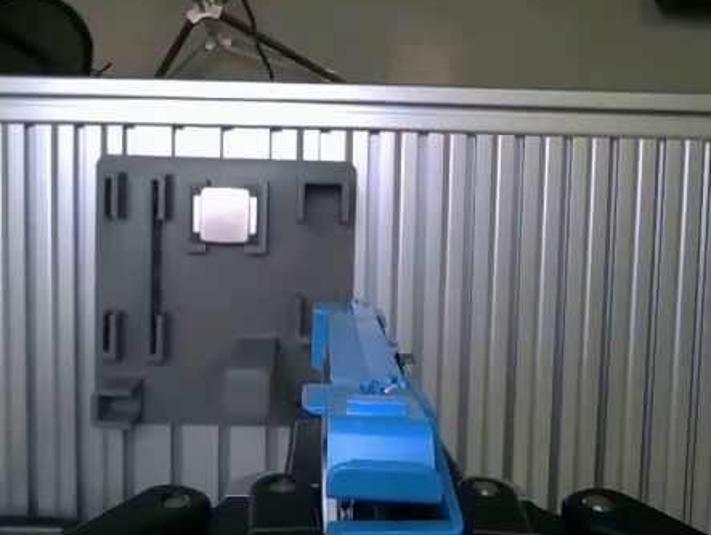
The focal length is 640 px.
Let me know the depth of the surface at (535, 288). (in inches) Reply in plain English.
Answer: The surface at (535, 288) sits about 21.5 inches away.
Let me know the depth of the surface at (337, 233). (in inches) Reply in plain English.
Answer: The surface at (337, 233) sits about 20.1 inches away.
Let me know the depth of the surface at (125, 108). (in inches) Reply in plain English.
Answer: The surface at (125, 108) sits about 19.5 inches away.
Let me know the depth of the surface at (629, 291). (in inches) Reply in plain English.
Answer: The surface at (629, 291) sits about 21.8 inches away.
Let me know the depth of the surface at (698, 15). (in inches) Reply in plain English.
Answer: The surface at (698, 15) sits about 55.3 inches away.
